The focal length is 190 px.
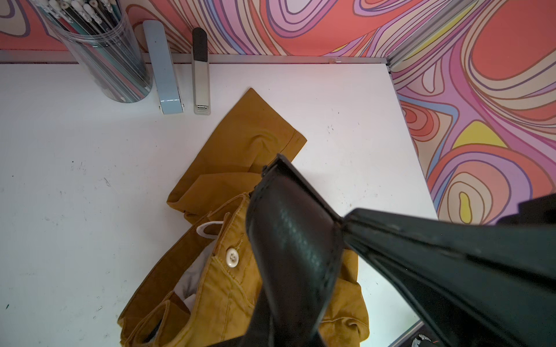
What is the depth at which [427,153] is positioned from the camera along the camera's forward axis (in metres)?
0.674

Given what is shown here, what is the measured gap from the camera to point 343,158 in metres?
0.535

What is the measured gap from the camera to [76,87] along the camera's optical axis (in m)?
0.345

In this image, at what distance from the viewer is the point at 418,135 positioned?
693 mm

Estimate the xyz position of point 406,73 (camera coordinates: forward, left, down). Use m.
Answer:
(0.693, -0.455, -0.327)

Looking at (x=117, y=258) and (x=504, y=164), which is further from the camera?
(x=504, y=164)

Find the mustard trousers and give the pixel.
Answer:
[223, 300]

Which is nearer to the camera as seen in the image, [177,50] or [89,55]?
[89,55]

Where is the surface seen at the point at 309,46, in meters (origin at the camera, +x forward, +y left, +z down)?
(0.549, -0.087, -0.330)

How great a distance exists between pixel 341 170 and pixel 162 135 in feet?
1.399

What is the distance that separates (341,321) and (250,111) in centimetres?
41.7

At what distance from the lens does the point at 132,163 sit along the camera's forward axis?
1.158 ft

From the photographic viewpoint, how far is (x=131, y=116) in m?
0.366

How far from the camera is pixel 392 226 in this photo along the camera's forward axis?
0.068 meters

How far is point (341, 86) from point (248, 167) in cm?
37.7

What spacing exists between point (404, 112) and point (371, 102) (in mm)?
203

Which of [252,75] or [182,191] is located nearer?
[182,191]

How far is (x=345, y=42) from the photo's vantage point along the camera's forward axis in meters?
0.573
